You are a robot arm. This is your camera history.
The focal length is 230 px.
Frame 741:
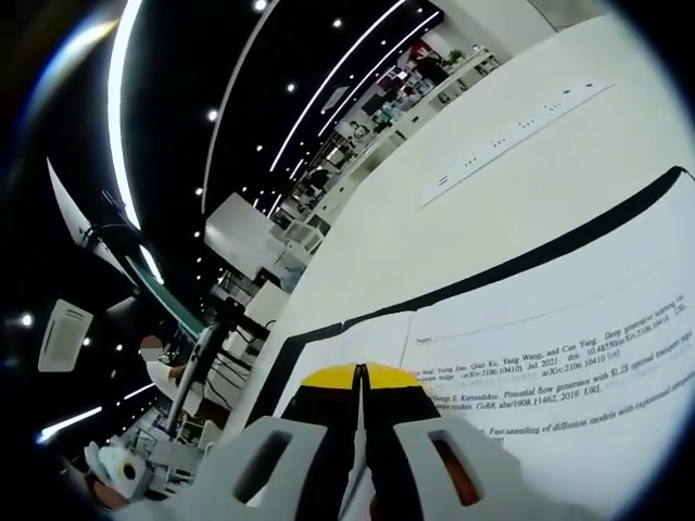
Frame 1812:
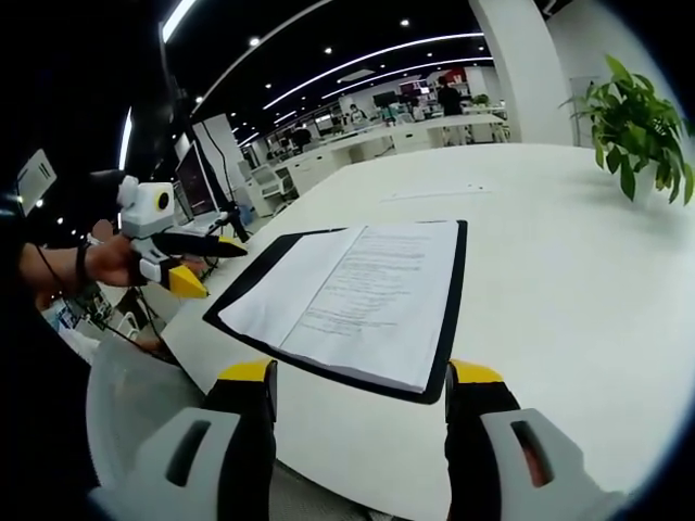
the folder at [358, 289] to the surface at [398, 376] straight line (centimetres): 15
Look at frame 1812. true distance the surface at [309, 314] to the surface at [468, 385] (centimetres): 26
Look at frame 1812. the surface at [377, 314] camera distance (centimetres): 27
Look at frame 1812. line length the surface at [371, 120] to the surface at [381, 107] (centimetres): 43
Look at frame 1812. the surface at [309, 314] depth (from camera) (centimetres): 31
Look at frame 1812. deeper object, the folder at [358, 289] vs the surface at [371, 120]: surface at [371, 120]
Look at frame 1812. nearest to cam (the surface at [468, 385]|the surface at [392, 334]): surface at [468, 385]
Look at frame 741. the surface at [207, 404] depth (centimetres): 145
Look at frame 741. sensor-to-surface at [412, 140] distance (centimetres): 67
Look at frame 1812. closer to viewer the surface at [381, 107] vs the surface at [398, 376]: surface at [398, 376]
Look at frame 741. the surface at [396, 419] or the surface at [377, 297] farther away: surface at [377, 297]
